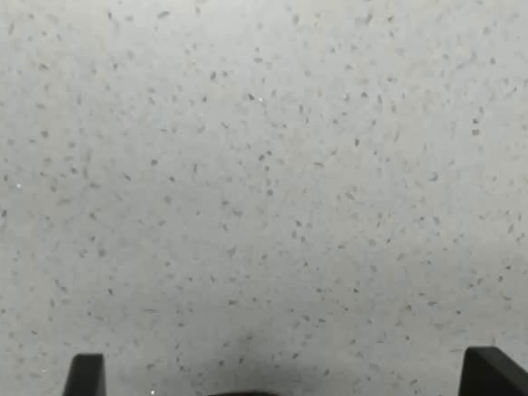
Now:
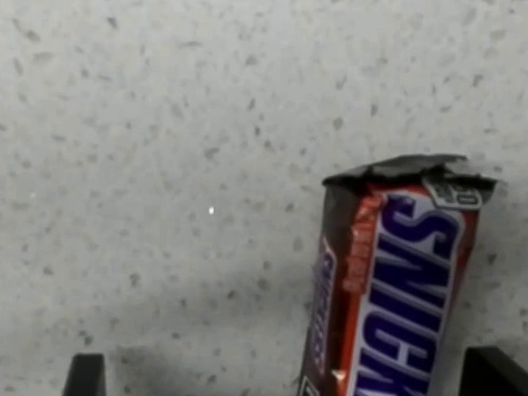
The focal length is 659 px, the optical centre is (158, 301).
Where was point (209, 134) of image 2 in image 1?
[151, 356]
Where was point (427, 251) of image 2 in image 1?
out of view
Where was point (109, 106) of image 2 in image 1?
[99, 332]
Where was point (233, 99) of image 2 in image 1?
[168, 341]
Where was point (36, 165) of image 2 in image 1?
[50, 355]
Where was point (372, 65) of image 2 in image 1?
[244, 338]
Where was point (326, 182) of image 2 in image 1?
out of view
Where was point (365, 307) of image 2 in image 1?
out of view
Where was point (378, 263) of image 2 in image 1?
out of view
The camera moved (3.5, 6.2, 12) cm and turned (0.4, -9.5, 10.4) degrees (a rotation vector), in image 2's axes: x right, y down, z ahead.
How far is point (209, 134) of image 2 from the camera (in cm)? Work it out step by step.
Match in image 1: (151, 356)
Lens distortion: small
Without the rotation = (151, 356) rotated by (-0.4, 9.5, -10.4) degrees = (271, 352)
Parallax in y = 352 - 134 = 218 px
Pixels from centre = 352 - 301 = 51 px
Depth = (focal length × move down - pixels from centre × move ahead) / parallax = (659 × 6.2 - 51 × 12) / 218 = (4085.8 - 612) / 218 = 3473.8 / 218 = 15.9 cm
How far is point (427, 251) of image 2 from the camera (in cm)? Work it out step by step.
Match in image 1: out of view, so can't triangulate
Depth by eye ≈ 13.9 cm
